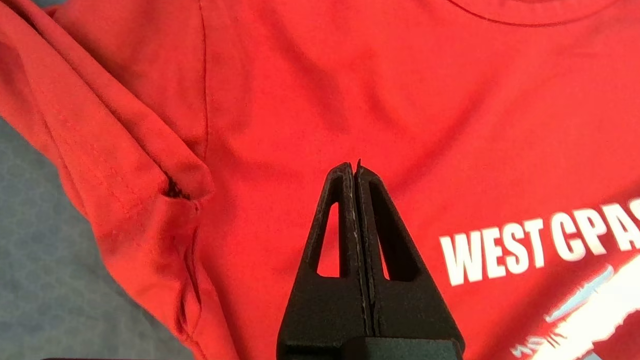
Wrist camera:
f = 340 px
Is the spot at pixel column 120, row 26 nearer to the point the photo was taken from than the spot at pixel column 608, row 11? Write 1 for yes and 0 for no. 1
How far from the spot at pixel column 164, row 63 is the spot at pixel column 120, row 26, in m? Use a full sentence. In the real scene, the spot at pixel column 120, row 26 and the spot at pixel column 164, row 63 are separated by 0.022 metres, point to point.
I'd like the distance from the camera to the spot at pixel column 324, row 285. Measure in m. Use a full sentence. Measured from the camera, the spot at pixel column 324, row 285 is 0.079 metres away.
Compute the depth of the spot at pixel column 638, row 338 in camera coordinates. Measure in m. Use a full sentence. From where the picture was taken, the spot at pixel column 638, row 338 is about 0.178 metres away.
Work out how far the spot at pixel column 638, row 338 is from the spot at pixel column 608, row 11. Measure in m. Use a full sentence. The spot at pixel column 638, row 338 and the spot at pixel column 608, row 11 sit about 0.184 metres from each other.
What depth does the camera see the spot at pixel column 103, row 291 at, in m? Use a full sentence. The depth of the spot at pixel column 103, row 291 is 0.144 metres.
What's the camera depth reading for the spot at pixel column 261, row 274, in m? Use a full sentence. Measured from the camera, the spot at pixel column 261, row 274 is 0.143 metres away.
